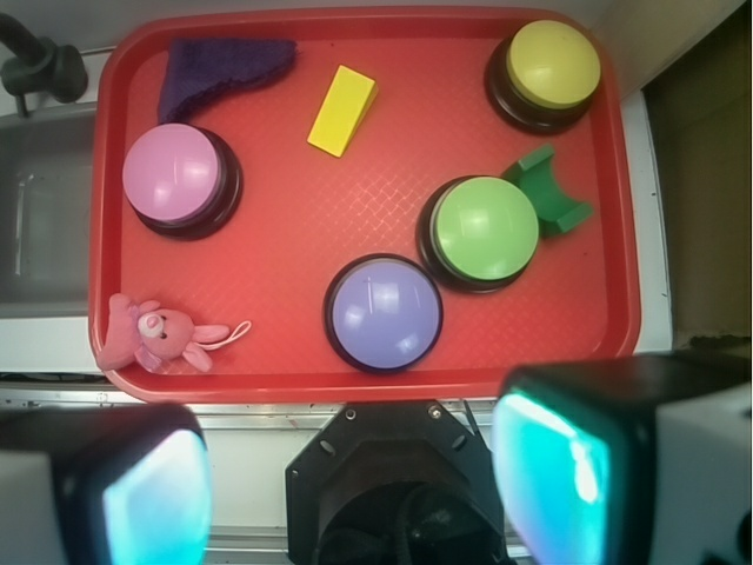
If we cropped this photo down to only its left half, would the yellow button at (553, 61) still be in it?
Answer:
no
If this photo were flipped top to bottom, would the yellow button at (553, 61) appear to the left or right of the small yellow wedge block at (351, 93)?
Answer:
right
